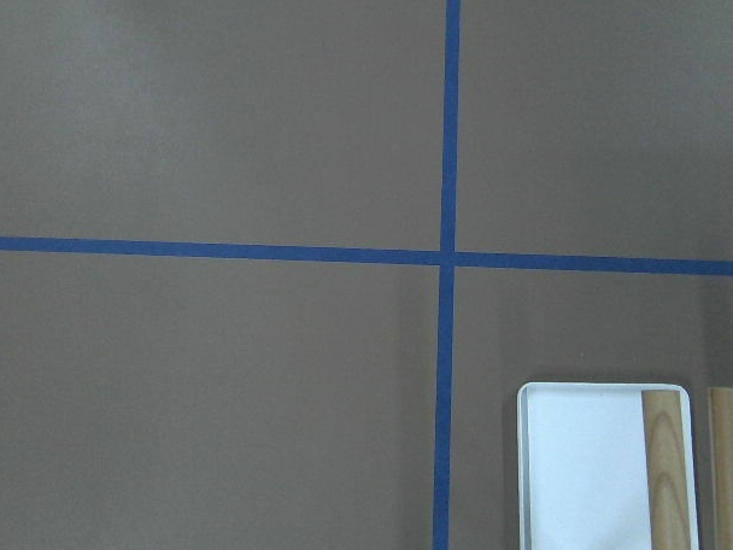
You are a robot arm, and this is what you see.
### How much is the distance from the point at (177, 103) to the tray at pixel (586, 483)? Answer in a sentence.
They're about 38.4 centimetres apart.

### Depth estimate for the tray at pixel (586, 483), please. Tell me briefly.
Estimated at 35.4 centimetres.

### How far off is the point at (559, 327) from the point at (133, 309)? Answer in a sentence.
My estimate is 29.2 centimetres.

